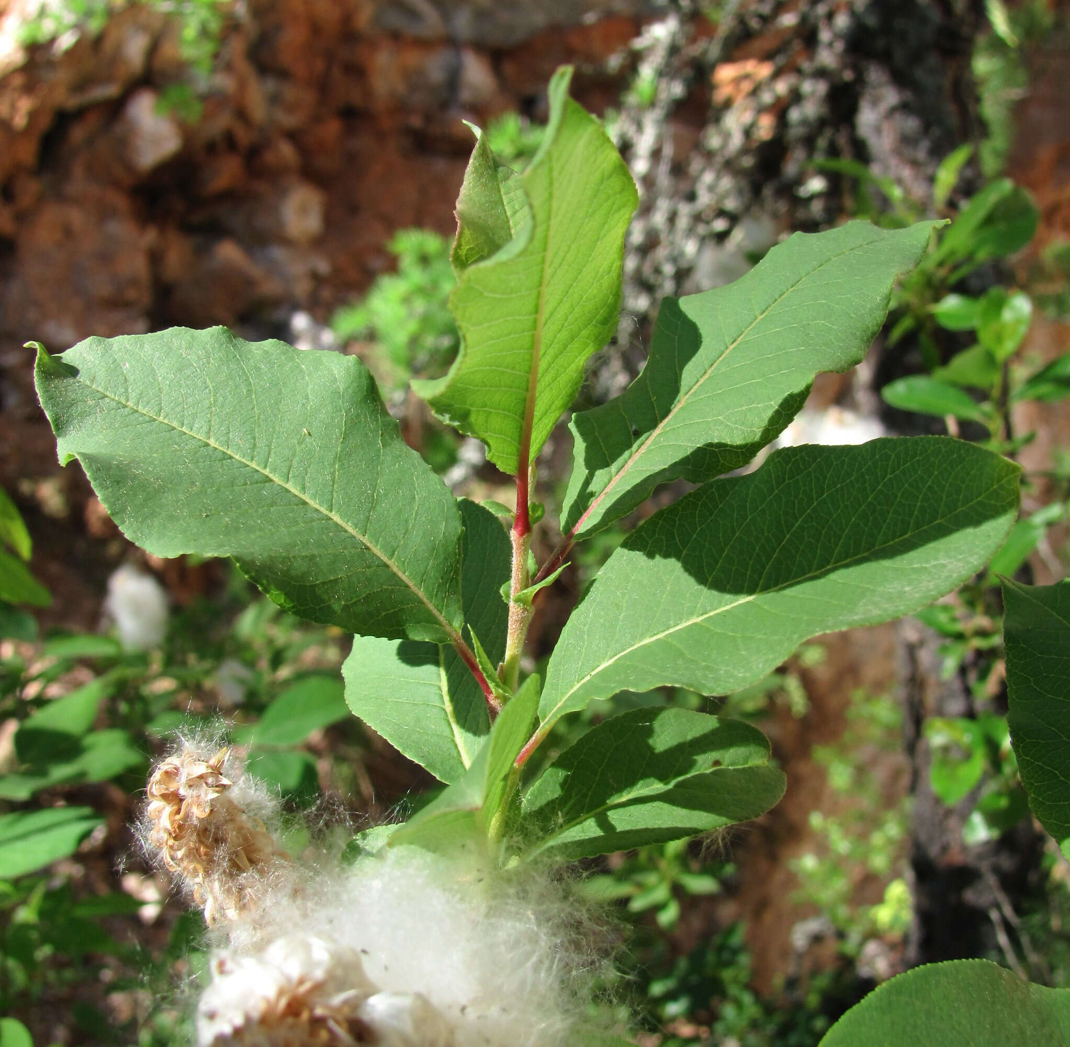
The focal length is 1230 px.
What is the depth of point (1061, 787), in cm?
14.7
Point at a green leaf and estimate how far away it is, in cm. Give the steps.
Position in the image: (782, 565)
Edges: (547, 668), (1013, 467)
Size in the image = sqrt((1013 - 547)^2 + (668 - 467)^2) = 508 px
Real size: about 5.7 cm
Depth = focal length * real size / size in the image = 1230 * 5.7 / 508 = 13.8 cm
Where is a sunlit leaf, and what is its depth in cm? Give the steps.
Position in the image: (265, 472)
Edges: (40, 350), (457, 582)
Size in the image = sqrt((457 - 40)^2 + (582 - 350)^2) = 477 px
Real size: about 5.6 cm
Depth = focal length * real size / size in the image = 1230 * 5.6 / 477 = 14.4 cm
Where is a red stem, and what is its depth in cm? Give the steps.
Position in the image: (479, 677)
Edges: (458, 638), (497, 713)
Size in the image = sqrt((497 - 458)^2 + (713 - 638)^2) = 85 px
Real size: about 1.1 cm
Depth = focal length * real size / size in the image = 1230 * 1.1 / 85 = 15.9 cm
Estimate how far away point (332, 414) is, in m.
0.145
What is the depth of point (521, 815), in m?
0.153
